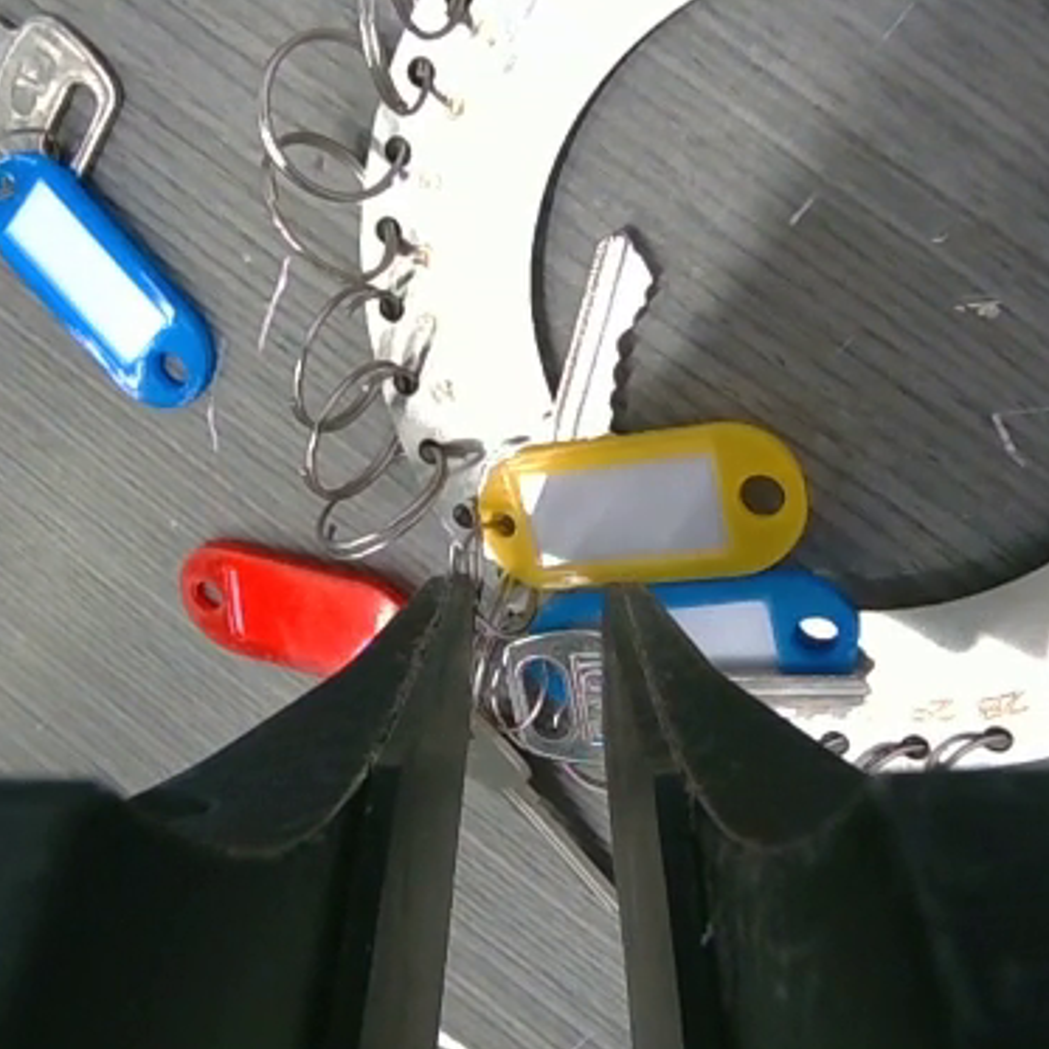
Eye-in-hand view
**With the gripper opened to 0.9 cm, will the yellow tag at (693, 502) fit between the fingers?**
No

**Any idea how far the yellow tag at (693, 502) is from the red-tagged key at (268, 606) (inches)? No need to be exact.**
3 in

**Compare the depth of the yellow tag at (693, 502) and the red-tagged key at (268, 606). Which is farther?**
The red-tagged key

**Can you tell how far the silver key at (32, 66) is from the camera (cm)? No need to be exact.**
17 cm

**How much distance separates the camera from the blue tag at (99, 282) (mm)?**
179 mm

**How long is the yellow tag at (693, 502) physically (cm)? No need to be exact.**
5 cm

